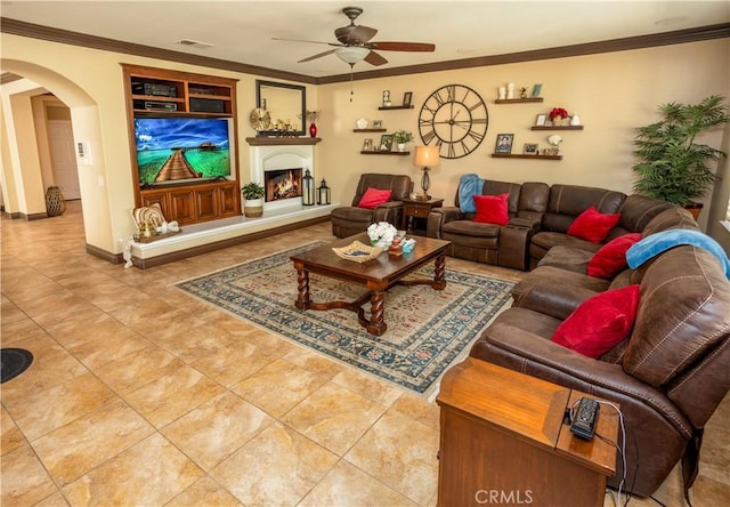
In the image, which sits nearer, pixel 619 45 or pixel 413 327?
pixel 413 327

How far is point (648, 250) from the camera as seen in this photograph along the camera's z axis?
8.11ft

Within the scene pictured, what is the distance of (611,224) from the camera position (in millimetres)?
4484

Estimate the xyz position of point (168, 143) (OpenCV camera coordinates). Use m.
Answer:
(-2.74, -1.53, 5.66)

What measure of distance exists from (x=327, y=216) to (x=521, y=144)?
12.1 ft

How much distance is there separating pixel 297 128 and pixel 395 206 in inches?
109

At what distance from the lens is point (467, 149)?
615 centimetres

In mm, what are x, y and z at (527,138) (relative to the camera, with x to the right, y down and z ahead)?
(2251, -1588, 5629)

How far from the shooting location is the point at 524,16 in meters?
3.83

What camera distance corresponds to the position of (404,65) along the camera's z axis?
246 inches

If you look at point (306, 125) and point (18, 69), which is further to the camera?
point (306, 125)

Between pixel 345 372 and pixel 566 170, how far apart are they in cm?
426

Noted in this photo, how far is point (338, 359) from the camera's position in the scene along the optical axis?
3.05 meters

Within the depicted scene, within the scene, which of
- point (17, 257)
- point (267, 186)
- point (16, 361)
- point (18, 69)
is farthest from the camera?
point (267, 186)

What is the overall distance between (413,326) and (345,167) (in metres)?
4.75

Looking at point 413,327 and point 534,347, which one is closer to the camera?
point 534,347

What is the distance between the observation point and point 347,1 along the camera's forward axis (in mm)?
3389

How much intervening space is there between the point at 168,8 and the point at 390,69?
3.64 m

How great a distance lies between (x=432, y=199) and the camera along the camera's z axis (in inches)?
249

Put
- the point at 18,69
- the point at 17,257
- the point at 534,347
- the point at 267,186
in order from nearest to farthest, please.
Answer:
the point at 534,347 → the point at 18,69 → the point at 17,257 → the point at 267,186

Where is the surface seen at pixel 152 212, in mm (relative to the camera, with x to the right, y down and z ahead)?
(-2814, -536, 5375)

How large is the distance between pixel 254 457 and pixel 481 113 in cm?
540

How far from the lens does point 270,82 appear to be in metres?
6.81
